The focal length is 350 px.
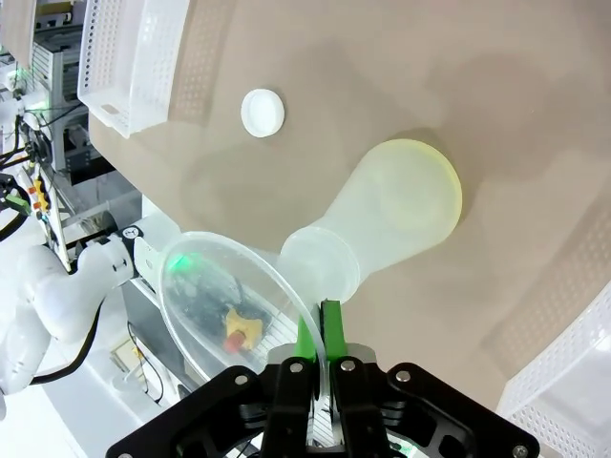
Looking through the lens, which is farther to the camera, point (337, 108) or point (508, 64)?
point (337, 108)

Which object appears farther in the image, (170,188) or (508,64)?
(170,188)

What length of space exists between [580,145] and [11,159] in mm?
2325

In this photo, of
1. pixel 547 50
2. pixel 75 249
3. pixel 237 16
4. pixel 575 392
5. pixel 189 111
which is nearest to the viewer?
pixel 547 50

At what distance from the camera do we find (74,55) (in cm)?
114.2

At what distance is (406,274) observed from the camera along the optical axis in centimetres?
34.7

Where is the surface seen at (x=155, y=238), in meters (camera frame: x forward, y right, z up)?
(0.735, -0.346, -0.005)

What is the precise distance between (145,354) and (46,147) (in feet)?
3.674

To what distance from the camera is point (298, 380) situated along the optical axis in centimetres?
9.6

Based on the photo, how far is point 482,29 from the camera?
21.9 centimetres

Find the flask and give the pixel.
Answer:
(392, 219)

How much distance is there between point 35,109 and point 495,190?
1.717m

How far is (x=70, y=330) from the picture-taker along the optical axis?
534 mm

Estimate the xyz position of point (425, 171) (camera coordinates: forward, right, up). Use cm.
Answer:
(28.1, 10.1, 5.5)

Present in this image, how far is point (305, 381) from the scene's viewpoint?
0.096m

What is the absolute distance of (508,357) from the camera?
1.011 ft

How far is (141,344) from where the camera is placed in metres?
1.145

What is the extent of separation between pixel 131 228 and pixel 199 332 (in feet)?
2.170
